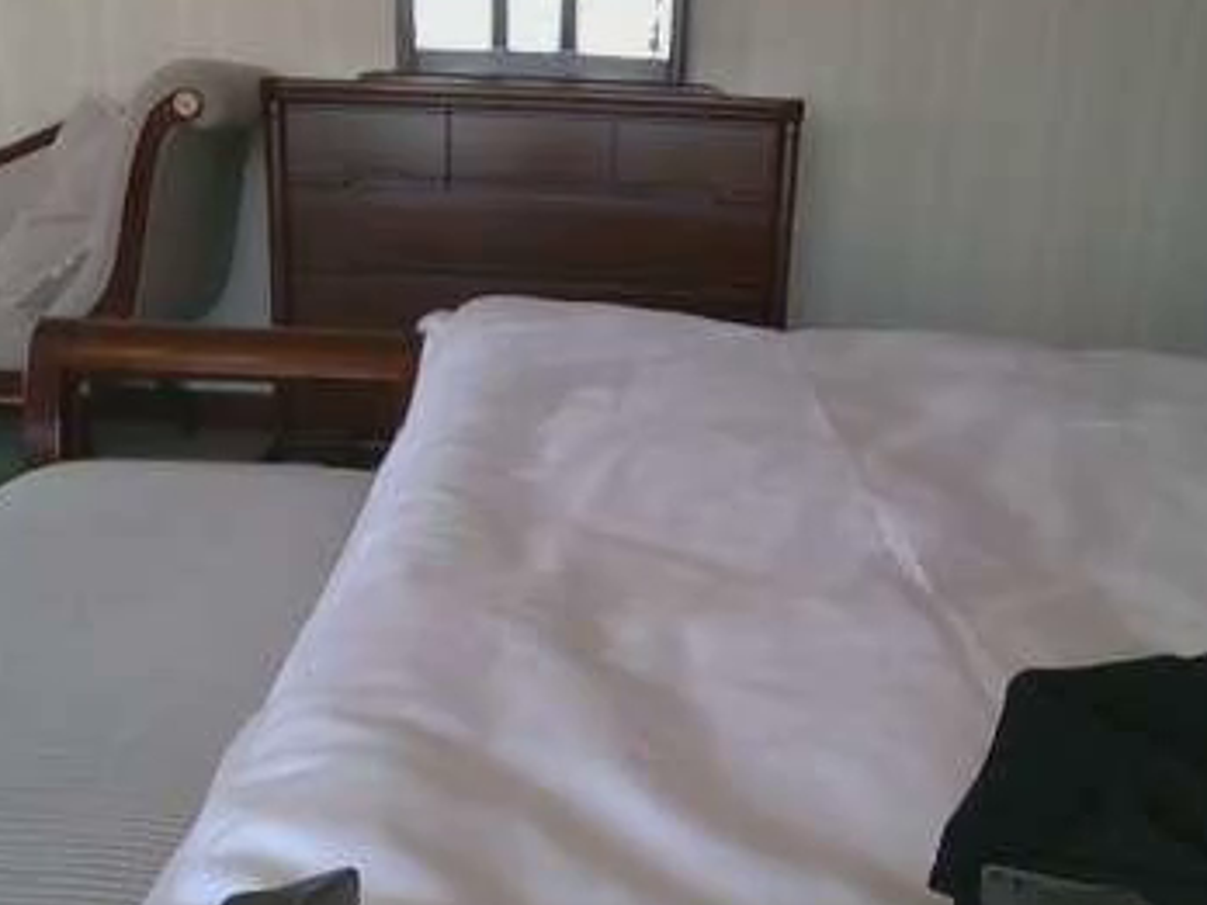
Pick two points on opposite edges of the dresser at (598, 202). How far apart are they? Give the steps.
Actual span ≈ 110.3 cm
Edges: (272, 202), (792, 202)
Span in the image = 792 − 272 = 520 px
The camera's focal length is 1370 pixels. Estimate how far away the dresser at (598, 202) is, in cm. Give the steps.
Distance from the camera = focal length × actual span / span in the image = 1370 × 110.3 / 520 = 290.6 cm
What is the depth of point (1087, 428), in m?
1.060
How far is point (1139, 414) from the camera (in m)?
1.125
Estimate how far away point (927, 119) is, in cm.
331.1
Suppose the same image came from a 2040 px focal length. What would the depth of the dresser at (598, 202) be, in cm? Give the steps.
Distance from the camera = focal length × actual span / span in the image = 2040 × 110.3 / 520 = 432.7 cm
